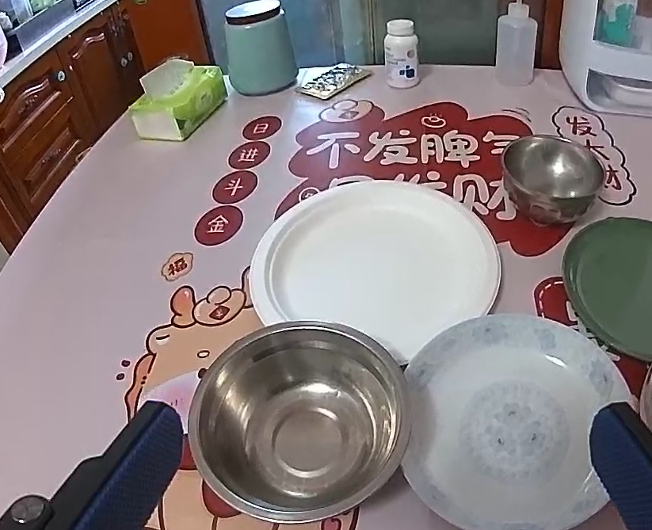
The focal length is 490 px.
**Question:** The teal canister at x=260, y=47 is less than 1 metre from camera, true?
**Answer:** yes

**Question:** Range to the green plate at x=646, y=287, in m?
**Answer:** 0.382 metres from the camera.

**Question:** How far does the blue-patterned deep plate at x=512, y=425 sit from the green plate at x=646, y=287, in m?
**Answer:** Best guess: 0.198 metres.

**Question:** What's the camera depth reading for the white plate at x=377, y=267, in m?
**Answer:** Looks like 0.460 metres.

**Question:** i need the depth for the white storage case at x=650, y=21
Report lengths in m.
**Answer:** Roughly 0.505 metres.

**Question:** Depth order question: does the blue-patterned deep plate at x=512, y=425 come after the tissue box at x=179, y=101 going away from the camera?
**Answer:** no

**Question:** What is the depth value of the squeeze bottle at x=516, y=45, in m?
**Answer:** Roughly 0.639 metres from the viewpoint.

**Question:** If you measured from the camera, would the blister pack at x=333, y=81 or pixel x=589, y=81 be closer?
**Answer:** Pixel x=589, y=81 is closer.

